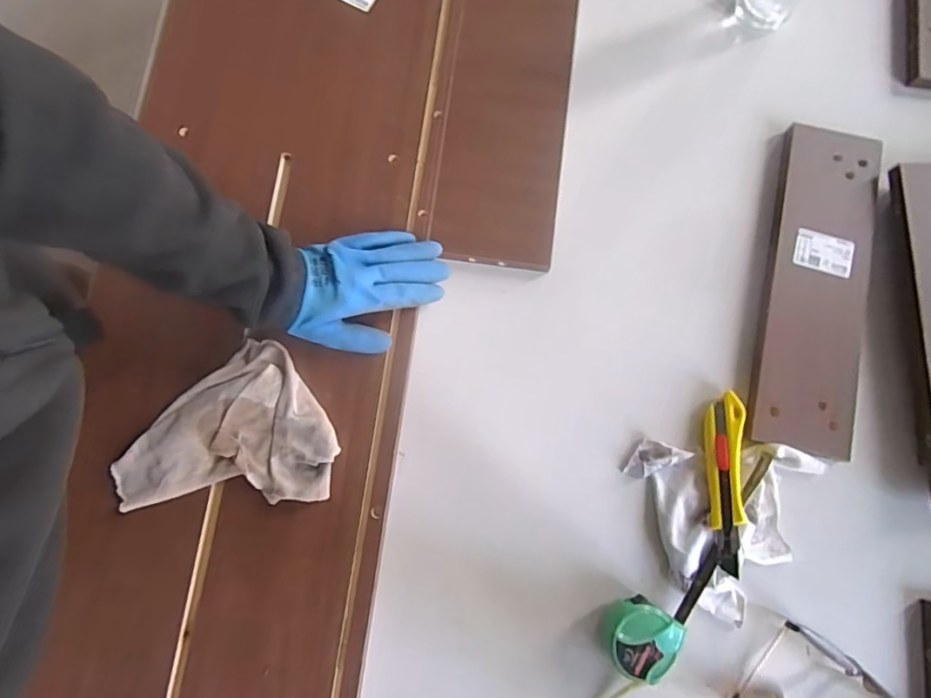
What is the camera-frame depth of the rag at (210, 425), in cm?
50.7
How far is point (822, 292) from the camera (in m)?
0.543
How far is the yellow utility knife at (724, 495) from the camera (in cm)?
50.7
